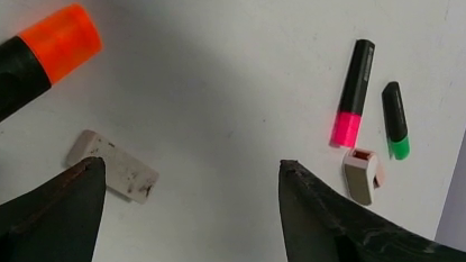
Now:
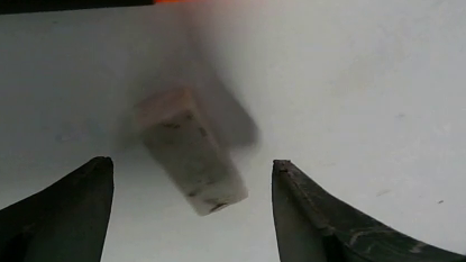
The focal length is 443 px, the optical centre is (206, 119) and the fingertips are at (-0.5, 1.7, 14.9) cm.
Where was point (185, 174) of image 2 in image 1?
[118, 178]
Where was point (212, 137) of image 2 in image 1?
[119, 146]
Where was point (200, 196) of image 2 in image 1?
[134, 189]
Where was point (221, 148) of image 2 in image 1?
[127, 152]
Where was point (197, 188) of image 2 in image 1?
[129, 184]
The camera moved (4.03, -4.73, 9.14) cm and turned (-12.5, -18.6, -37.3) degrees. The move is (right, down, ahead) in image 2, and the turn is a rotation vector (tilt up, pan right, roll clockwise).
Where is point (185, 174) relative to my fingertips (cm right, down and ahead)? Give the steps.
In image 1: (118, 178)
Lens distortion: small
With the camera's turn undone = (118, 178) rotated by (12.5, 18.6, 37.3) degrees = (267, 67)
Parallax in y = 67 - 174 = -107 px
Pixels from centre = 67 - 119 = -52 px
Depth = (focal length × move down - pixels from centre × move ahead) / parallax = (443 × (-4.73) - (-52) × 9.14) / (-107) = (-2095.39 - (-475.28)) / (-107) = -1620.11 / (-107) = 15.1 cm
Right of the camera = (x - centre x) × depth / focal length = (185 - 206) × 15.1 / 443 = -0.7 cm
Down from the camera = (y - centre y) × depth / focal length = (174 - 119) × 15.1 / 443 = 1.9 cm
Offset = (right, down, depth) - fingertips = (-0.7, 1.9, 15.1) - (-0.5, 1.7, 14.9) = (-0.2, 0.2, 0.2) cm
Is that point where the fingertips would close? yes
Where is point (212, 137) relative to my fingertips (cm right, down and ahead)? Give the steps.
In image 1: (119, 146)
Lens distortion: small
With the camera's turn undone = (119, 146) rotated by (12.5, 18.6, 37.3) degrees = (287, 42)
Parallax in y = 42 - 137 = -95 px
Pixels from centre = 42 - 119 = -77 px
Depth = (focal length × move down - pixels from centre × move ahead) / parallax = (443 × (-4.73) - (-77) × 9.14) / (-95) = (-2095.39 - (-703.78)) / (-95) = -1391.61 / (-95) = 14.6 cm
Right of the camera = (x - centre x) × depth / focal length = (212 - 206) × 14.6 / 443 = 0.2 cm
Down from the camera = (y - centre y) × depth / focal length = (137 - 119) × 14.6 / 443 = 0.6 cm
Offset = (right, down, depth) - fingertips = (0.2, 0.6, 14.6) - (-0.5, 1.7, 14.9) = (0.7, -1.1, -0.3) cm
Is that point where the fingertips would close? maybe
